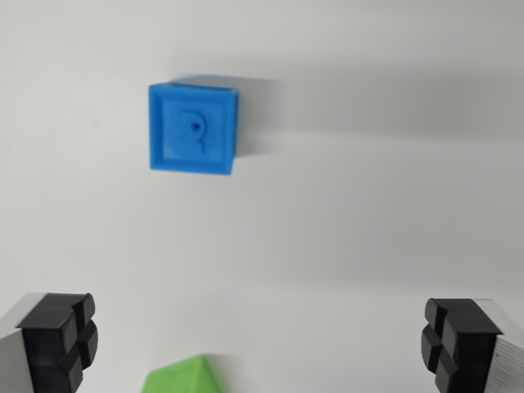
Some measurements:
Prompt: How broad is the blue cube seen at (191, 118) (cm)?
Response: I'd estimate 5.4 cm.

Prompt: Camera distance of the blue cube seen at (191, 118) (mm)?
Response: About 266 mm from the camera.

